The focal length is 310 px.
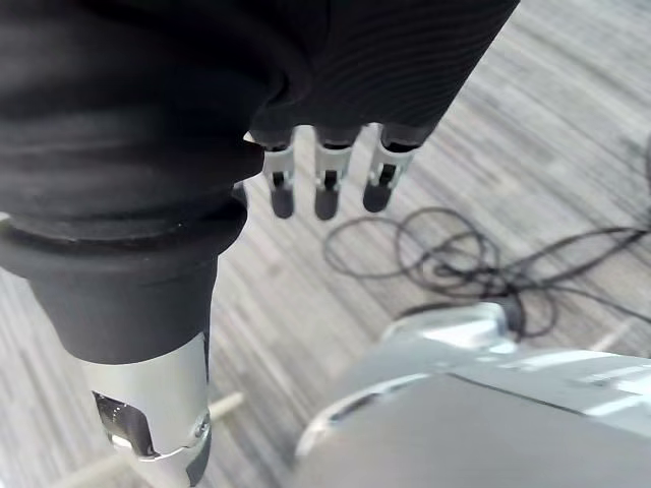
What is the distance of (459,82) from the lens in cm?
7.7

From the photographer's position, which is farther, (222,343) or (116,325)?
(222,343)

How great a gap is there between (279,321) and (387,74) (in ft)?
2.154

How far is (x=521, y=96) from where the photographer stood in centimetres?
56.3

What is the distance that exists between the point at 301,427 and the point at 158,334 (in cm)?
66.8

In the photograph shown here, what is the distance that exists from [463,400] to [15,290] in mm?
1442

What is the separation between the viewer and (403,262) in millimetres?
598

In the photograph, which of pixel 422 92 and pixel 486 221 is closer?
pixel 422 92

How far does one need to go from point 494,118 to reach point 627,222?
27.7cm

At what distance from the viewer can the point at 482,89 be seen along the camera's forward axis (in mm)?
589

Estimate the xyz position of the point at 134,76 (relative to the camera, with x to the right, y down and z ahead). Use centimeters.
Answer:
(-2.0, -2.0, 3.4)

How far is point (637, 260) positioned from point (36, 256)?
693 mm

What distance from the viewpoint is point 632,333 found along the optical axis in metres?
0.463

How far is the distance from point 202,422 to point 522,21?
2.682ft

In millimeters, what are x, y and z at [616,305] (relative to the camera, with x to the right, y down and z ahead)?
(471, 78, 475)

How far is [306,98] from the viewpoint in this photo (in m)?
0.068

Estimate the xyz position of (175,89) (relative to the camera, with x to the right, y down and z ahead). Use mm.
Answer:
(-17, -20, 37)

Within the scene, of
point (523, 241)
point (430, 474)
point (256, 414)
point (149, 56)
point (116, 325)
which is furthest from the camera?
point (256, 414)

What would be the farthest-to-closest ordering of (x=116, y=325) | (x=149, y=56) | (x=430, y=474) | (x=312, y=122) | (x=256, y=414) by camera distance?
(x=256, y=414) → (x=430, y=474) → (x=312, y=122) → (x=116, y=325) → (x=149, y=56)

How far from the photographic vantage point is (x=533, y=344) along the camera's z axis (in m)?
0.508

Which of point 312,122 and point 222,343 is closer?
point 312,122

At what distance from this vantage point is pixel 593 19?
1.749 feet

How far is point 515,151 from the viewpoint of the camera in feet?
1.822
